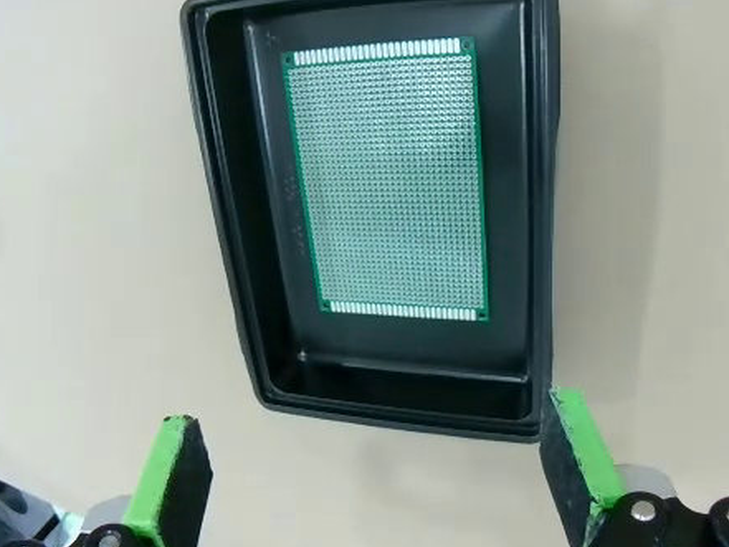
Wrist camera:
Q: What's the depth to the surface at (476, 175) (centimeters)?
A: I'd estimate 22.8cm.
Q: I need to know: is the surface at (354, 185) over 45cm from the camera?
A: no
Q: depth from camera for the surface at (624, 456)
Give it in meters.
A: The depth is 0.264m.
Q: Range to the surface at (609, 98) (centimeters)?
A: The depth is 20.0cm.
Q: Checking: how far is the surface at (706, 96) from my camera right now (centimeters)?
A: Around 18.6cm.
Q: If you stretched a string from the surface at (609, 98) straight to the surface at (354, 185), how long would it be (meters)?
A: approx 0.108m
